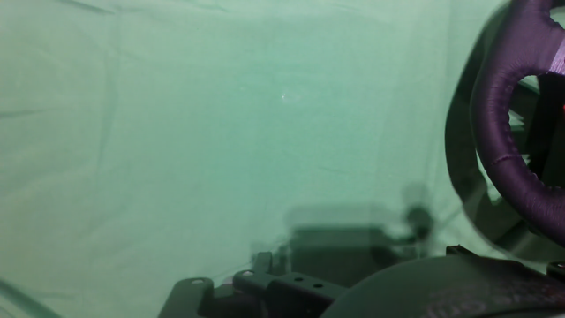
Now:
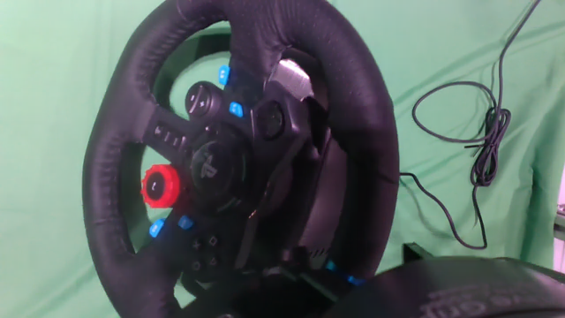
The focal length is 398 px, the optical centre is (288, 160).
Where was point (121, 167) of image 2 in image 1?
[507, 108]
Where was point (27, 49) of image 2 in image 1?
[377, 21]
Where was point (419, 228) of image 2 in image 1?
out of view
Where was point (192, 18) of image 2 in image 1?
out of view
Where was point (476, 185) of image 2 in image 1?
out of view
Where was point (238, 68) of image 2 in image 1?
out of view
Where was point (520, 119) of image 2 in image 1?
out of view
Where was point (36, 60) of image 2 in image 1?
[384, 30]
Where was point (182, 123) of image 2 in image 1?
out of view
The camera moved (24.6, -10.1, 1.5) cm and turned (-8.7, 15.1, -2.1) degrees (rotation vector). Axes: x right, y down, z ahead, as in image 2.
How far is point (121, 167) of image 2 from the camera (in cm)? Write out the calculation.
Match in image 1: (507, 108)
Lens distortion: small
With the camera's turn undone = (507, 108) rotated by (8.7, -15.1, 2.1) degrees = (392, 59)
Shift in x = 392 − 121 = 271 px
Pixels from centre = 392 − 288 = 104 px
Depth = (focal length × move right − pixels from centre × move ahead) / shift = (398 × 24.6 − 104 × 1.5) / 271 = (9790.8 − 156) / 271 = 9634.8 / 271 = 35.6 cm
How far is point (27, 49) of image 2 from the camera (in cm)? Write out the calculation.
Match in image 1: (377, 21)
Lens distortion: small
With the camera's turn undone = (377, 21) rotated by (8.7, -15.1, 2.1) degrees = (279, -45)
Shift in x = 279 − 27 = 252 px
Pixels from centre = 279 − 288 = -9 px
Depth = (focal length × move right − pixels from centre × move ahead) / shift = (398 × 24.6 − (-9) × 1.5) / 252 = (9790.8 − (-13.5)) / 252 = 9804.3 / 252 = 38.9 cm
